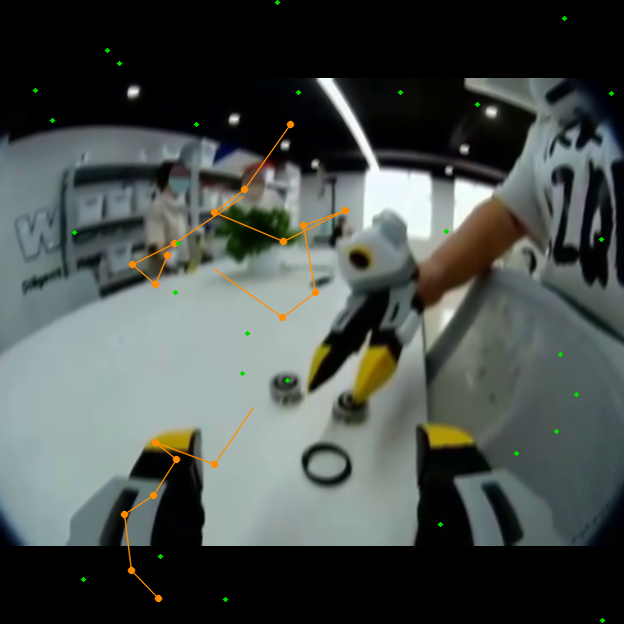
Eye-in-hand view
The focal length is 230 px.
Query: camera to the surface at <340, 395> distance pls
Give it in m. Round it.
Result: Looks like 0.25 m.
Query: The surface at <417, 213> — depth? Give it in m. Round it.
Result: Estimated at 4.46 m.
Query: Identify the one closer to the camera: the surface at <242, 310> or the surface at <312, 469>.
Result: The closer one is the surface at <312, 469>.
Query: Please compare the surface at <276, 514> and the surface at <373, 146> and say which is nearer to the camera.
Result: Closer: the surface at <276, 514>
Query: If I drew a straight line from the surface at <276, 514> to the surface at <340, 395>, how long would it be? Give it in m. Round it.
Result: The distance is about 0.15 m.
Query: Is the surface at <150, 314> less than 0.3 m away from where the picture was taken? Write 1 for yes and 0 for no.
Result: 0
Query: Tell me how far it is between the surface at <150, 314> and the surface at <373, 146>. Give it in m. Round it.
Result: Close to 4.95 m.
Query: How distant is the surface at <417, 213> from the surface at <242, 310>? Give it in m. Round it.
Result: 5.17 m or so.
